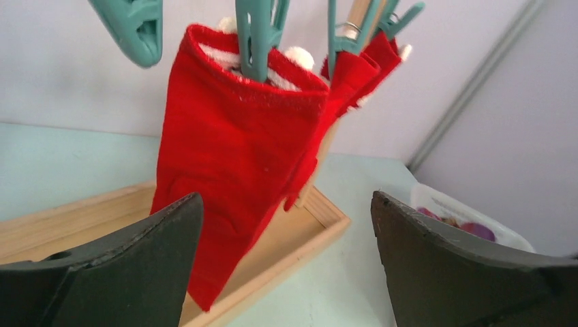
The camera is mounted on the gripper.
From the camera's view, which side of the teal clothespin at pixel <131, 18> faces away from the red sock at pixel <239, 126>, right or left, so a sideways reach there won't hit the red sock at pixel <239, 126>? -> left
Splitting the image with a vertical line between the teal clothespin at pixel <131, 18> and the red sock at pixel <239, 126>, is the teal clothespin at pixel <131, 18> in the left or right part? -> left
